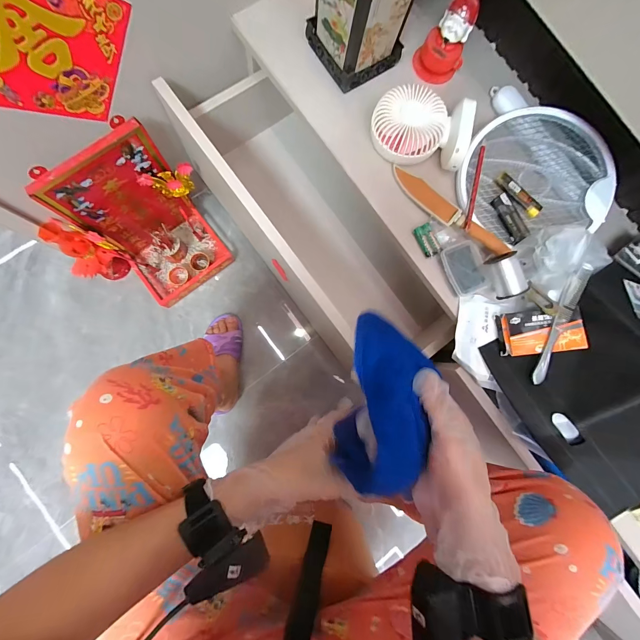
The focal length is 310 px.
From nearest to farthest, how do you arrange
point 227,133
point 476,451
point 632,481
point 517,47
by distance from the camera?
point 476,451 → point 632,481 → point 517,47 → point 227,133

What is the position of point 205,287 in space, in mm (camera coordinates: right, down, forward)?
(-287, -83, 777)

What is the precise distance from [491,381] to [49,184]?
29.21 inches

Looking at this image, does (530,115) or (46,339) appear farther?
(46,339)

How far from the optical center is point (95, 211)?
0.587 metres

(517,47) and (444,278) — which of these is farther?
(517,47)

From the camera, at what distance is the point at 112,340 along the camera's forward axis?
748 mm

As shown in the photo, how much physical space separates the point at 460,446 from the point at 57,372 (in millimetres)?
876

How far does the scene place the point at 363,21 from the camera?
1.281 feet

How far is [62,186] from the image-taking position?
0.495 m

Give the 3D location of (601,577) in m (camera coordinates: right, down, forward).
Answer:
(0.281, 0.257, 0.309)

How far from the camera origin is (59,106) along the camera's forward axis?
445 mm

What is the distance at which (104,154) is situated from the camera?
505 millimetres

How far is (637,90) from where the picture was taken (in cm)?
63.0

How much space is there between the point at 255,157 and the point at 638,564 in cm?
97.4

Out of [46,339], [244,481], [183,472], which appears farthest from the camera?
[46,339]

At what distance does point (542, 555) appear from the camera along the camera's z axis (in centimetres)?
32.5

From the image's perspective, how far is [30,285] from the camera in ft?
2.445

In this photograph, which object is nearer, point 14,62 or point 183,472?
point 183,472

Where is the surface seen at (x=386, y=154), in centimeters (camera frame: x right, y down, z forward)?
(10.0, -24.8, 46.3)

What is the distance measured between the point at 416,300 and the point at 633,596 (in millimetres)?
591

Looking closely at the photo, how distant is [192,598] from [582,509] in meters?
0.400

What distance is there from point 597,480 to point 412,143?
546mm
